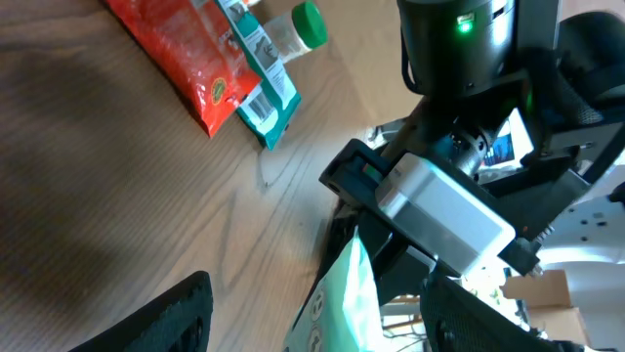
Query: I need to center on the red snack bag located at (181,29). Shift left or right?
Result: Looks like left.
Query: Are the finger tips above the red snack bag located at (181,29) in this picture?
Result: No.
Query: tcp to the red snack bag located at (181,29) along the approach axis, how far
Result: Close to 250 mm.
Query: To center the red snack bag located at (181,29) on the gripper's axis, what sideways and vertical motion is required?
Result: You'd move 123 mm to the left and 66 mm up.
